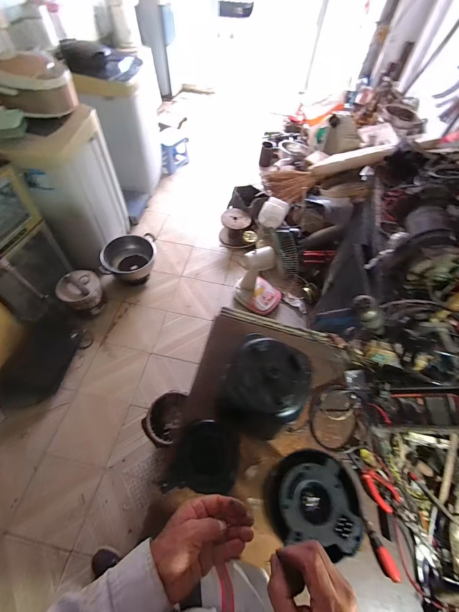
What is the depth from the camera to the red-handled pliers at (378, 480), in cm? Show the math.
Edges: (352, 459), (394, 510)
Physical span across the view ≈ 15.3 cm
Apparent span = √((394 − 352)² + (510 − 459)²) = 66 px
Focal length ≈ 280 px
Distance from the camera = focal length × physical span / apparent span = 280 × 15.3 / 66 = 64.9 cm
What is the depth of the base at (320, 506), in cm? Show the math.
Edges: (332, 456), (332, 562)
Physical span across the view ≈ 16.8 cm
Apparent span = 562 − 456 = 106 px
Distance from the camera = focal length × physical span / apparent span = 280 × 16.8 / 106 = 44.4 cm
